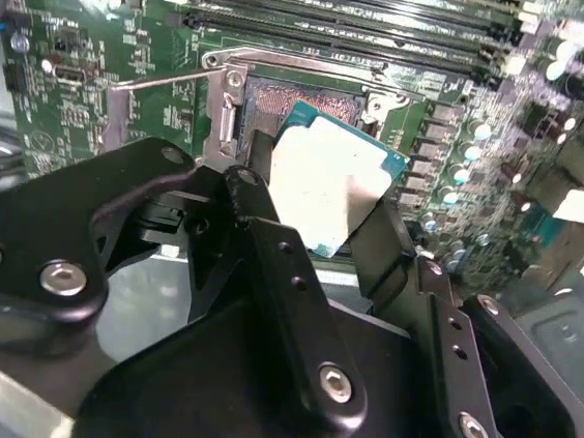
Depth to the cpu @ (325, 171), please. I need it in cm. Looks like 14.2 centimetres.
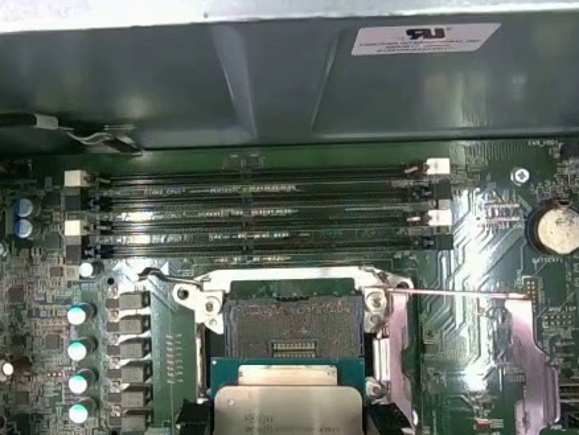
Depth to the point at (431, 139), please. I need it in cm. Looks like 23.0 centimetres.
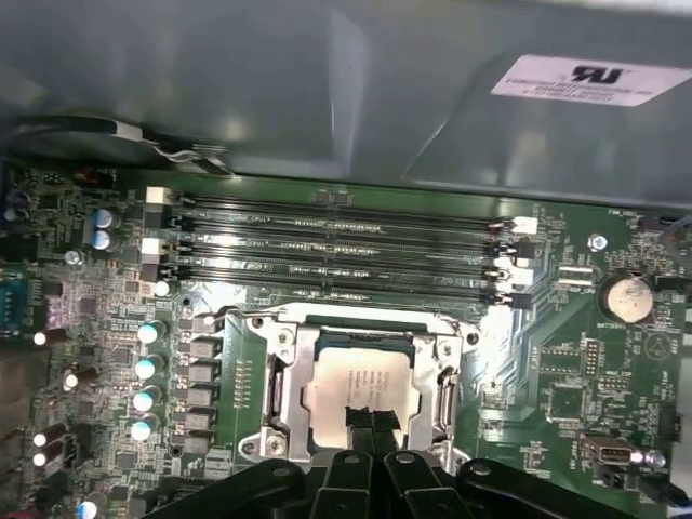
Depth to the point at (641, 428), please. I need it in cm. Looks like 19.2 centimetres.
